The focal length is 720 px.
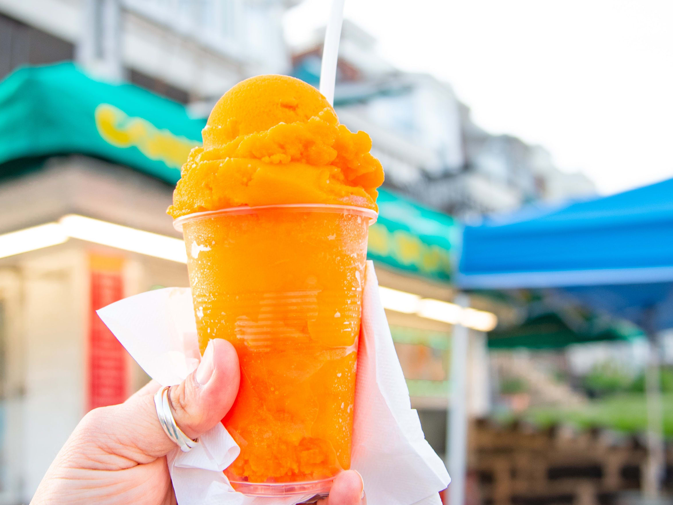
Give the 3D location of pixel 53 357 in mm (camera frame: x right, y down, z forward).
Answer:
(-1742, 647, 4346)

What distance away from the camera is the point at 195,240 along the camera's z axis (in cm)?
125

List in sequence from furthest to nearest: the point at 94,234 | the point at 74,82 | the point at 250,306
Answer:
1. the point at 94,234
2. the point at 74,82
3. the point at 250,306

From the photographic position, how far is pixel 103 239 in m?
3.75

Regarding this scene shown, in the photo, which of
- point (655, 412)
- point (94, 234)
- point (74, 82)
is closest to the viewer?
point (74, 82)

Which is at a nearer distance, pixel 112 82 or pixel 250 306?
pixel 250 306

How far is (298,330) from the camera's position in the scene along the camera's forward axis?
1190 millimetres

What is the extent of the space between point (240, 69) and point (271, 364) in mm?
9953

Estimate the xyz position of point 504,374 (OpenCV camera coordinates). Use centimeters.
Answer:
(408, 295, 1841)

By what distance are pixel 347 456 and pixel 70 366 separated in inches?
132

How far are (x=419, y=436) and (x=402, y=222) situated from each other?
10.7ft

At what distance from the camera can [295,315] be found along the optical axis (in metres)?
1.19

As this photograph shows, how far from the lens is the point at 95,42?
18.0 ft

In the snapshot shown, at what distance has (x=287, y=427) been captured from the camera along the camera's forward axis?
1.21 metres

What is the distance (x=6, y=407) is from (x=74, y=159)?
232cm

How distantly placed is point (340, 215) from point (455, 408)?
3917mm

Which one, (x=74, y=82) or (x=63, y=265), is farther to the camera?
(x=63, y=265)

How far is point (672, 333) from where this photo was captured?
354 inches

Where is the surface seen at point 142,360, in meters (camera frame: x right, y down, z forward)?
(-0.35, 0.19, 1.28)

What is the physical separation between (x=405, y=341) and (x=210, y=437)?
6.22 m

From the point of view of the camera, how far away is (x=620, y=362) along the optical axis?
22.9m

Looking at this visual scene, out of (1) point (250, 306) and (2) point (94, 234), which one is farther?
(2) point (94, 234)

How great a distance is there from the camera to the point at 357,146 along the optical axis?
1.27 metres
